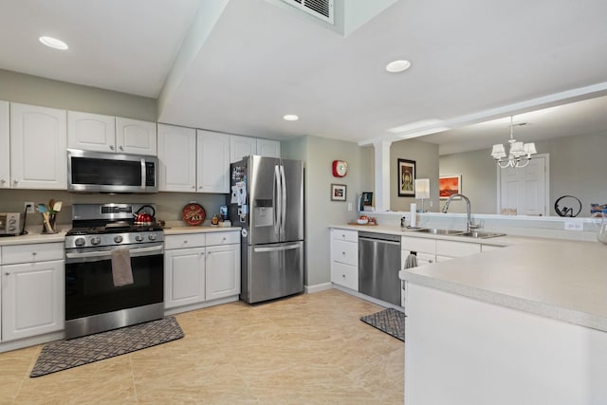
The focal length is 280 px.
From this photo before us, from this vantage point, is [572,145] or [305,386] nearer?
[305,386]

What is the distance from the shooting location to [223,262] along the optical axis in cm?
339

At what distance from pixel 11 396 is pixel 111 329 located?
2.88 ft

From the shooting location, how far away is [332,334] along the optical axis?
2.63 metres

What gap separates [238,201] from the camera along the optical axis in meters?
3.51

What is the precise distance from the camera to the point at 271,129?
3.62m

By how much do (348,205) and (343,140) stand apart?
38.3 inches

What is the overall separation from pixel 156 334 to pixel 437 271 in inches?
102

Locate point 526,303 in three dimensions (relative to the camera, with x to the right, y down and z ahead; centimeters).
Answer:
(62, 28, 78)

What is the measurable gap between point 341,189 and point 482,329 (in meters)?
3.37

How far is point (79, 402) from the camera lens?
1743mm

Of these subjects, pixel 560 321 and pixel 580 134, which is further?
pixel 580 134

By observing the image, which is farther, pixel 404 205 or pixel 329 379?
pixel 404 205

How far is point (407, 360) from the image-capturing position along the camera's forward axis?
109 centimetres

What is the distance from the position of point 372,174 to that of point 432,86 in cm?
237

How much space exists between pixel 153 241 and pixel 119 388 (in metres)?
1.34

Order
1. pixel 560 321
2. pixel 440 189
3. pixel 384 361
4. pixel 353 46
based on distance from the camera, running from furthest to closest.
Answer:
pixel 440 189 > pixel 384 361 > pixel 353 46 > pixel 560 321

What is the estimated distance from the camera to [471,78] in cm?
213

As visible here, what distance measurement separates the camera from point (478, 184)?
249 inches

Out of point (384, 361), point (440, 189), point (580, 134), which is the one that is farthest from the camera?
point (440, 189)

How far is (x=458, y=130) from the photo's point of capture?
454 cm

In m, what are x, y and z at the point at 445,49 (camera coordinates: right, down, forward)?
(0.86, -0.93, 1.73)

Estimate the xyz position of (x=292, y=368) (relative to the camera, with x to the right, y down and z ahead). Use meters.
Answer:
(-0.08, 1.23, 2.10)
